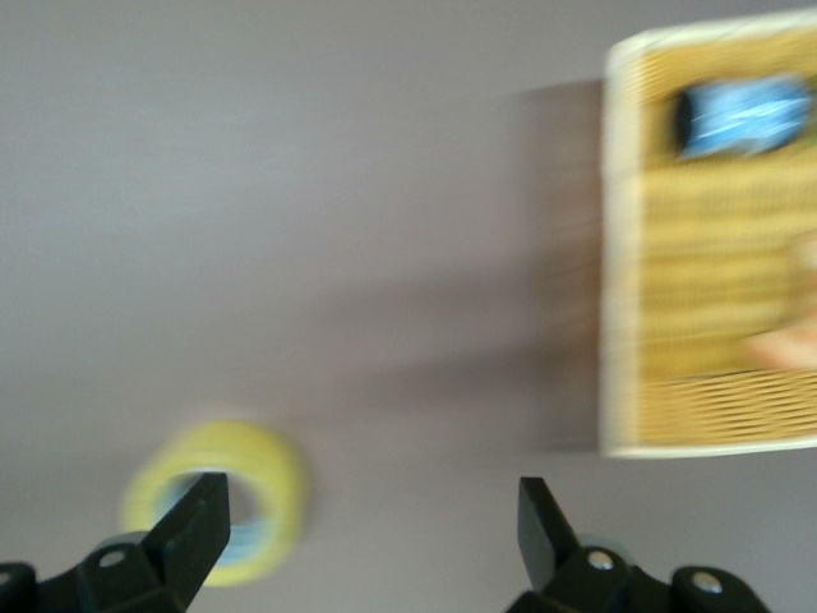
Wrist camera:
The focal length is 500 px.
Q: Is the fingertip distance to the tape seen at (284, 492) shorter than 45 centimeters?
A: yes
